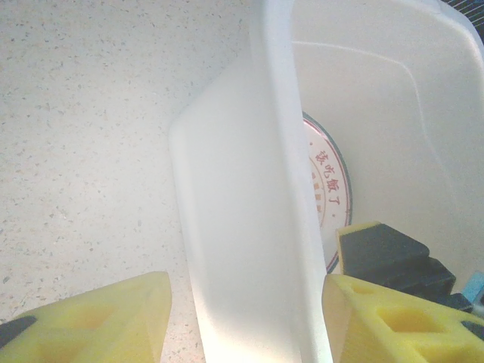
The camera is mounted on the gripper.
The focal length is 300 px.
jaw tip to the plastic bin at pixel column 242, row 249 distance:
7.9 cm.
